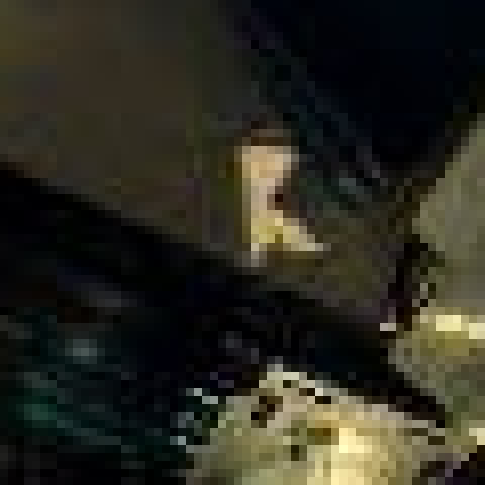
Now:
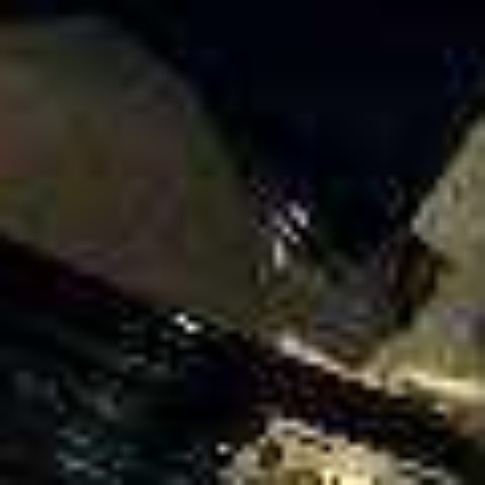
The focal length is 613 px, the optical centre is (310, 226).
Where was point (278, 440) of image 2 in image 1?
[273, 392]
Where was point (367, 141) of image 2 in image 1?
[428, 13]
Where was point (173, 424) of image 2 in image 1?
[157, 371]
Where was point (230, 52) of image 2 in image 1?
out of view
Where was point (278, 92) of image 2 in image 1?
out of view
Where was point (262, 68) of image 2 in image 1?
out of view
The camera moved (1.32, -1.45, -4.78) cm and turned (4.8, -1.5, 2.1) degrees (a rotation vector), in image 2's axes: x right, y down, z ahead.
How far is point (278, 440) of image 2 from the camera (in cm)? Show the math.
Same point in image 1: (273, 392)
Lens distortion: too large to triangulate
Depth by eye ≈ 37.0 cm
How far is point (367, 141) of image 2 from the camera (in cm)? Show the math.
Same point in image 1: (428, 13)
Lens distortion: too large to triangulate
Depth by eye ≈ 19.9 cm
